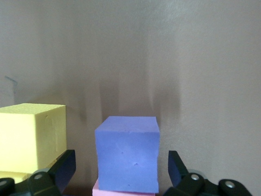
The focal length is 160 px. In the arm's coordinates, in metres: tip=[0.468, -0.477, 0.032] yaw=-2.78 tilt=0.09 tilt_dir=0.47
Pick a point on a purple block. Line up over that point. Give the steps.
Purple block: pixel (127, 153)
Where the gripper would land: (121, 159)
Gap right in the image ≈ 0.009 m
Gap up in the image ≈ 0.017 m
Image right, in the arm's axes = (cos(yaw), sin(yaw)) = (cos(-2.78), sin(-2.78)) = (-0.935, -0.354)
Image up, in the arm's axes = (-sin(yaw), cos(yaw)) = (0.354, -0.935)
Move = gap right × image right + gap up × image up = 0.009 × (-0.935, -0.354) + 0.017 × (0.354, -0.935) = (-0.002, -0.019) m
Goal = tip + move = (0.468, -0.477) + (-0.002, -0.019) = (0.466, -0.496) m
Distance to move = √((-0.002)² + (-0.019)²) = 0.019 m
Already lined up (within 0.02 m)? 0.019 < 0.02, so yes
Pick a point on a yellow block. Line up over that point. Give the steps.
Yellow block: pixel (32, 137)
Where the gripper would land: (121, 159)
Gap right in the image ≈ -0.086 m
Gap up in the image ≈ 0.028 m
Image right, in the arm's axes = (cos(yaw), sin(yaw)) = (cos(-2.78), sin(-2.78)) = (-0.935, -0.354)
Image up, in the arm's axes = (-sin(yaw), cos(yaw)) = (0.354, -0.935)
Move = gap right × image right + gap up × image up = -0.086 × (-0.935, -0.354) + 0.028 × (0.354, -0.935) = (0.090, 0.004) m
Goal = tip + move = (0.468, -0.477) + (0.090, 0.004) = (0.558, -0.473) m
Distance to move = √(0.090² + 0.004²) = 0.090 m
Already lined up (within 0.02 m)? 0.090 ≥ 0.02, so no
